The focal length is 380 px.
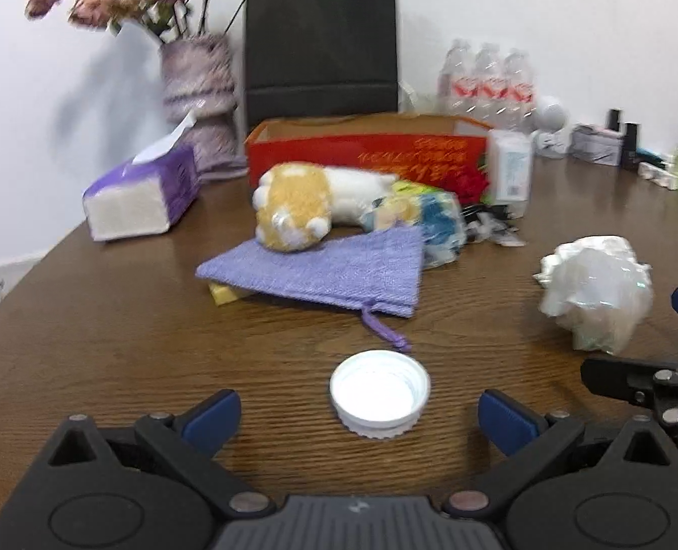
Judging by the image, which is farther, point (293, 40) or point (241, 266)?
point (293, 40)

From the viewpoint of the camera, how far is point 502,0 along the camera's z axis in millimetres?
565

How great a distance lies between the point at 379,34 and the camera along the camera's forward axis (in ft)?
1.69

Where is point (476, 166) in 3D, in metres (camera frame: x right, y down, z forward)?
(0.157, -0.128, 0.402)

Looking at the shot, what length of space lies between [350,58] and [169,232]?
15.73 inches

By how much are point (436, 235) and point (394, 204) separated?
0.129 ft

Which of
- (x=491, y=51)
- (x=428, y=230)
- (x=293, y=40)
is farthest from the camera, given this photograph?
(x=491, y=51)

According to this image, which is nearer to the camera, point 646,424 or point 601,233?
point 646,424

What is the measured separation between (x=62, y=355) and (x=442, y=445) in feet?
0.78

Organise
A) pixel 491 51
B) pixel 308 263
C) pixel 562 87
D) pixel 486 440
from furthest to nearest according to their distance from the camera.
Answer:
pixel 562 87, pixel 491 51, pixel 308 263, pixel 486 440

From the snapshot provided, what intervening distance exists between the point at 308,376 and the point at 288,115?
507 millimetres

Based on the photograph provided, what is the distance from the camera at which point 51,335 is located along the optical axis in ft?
0.71

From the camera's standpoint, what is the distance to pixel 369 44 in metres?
0.52

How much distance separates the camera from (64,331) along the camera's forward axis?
22.2 cm

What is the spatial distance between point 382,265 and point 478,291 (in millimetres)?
66

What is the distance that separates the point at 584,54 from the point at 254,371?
3.027 ft

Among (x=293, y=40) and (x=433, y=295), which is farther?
(x=293, y=40)

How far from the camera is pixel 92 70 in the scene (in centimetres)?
58.0

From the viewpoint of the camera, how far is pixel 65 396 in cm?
16.6

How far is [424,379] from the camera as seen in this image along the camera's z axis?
0.15m

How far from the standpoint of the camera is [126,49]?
57.2 centimetres

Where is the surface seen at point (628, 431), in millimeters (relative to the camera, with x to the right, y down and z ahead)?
(72, 38, 67)

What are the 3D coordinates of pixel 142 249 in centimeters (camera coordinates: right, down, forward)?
(-19.2, -2.7, 33.2)
